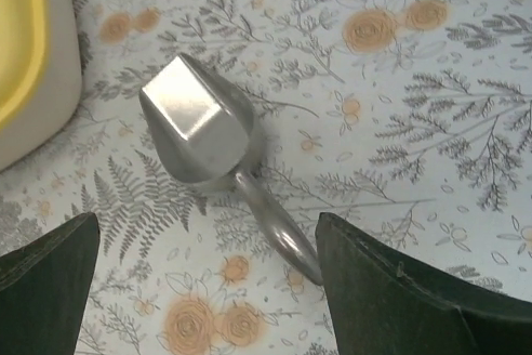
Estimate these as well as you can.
The along-axis distance from the fingertips to the silver scoop works out to 5.6 inches.
The sideways correction needed to align the end effector with the silver scoop is 0.1 inches left.
